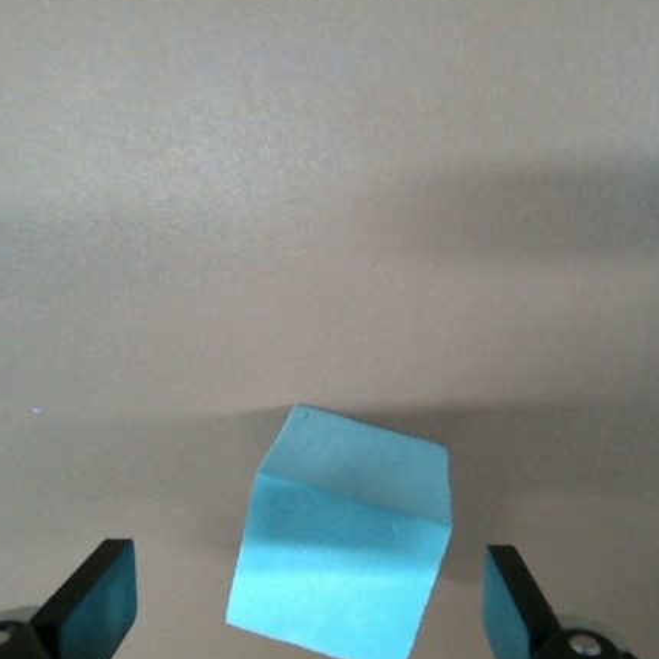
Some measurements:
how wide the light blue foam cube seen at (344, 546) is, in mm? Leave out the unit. 61
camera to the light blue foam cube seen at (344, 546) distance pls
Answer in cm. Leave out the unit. 18.2
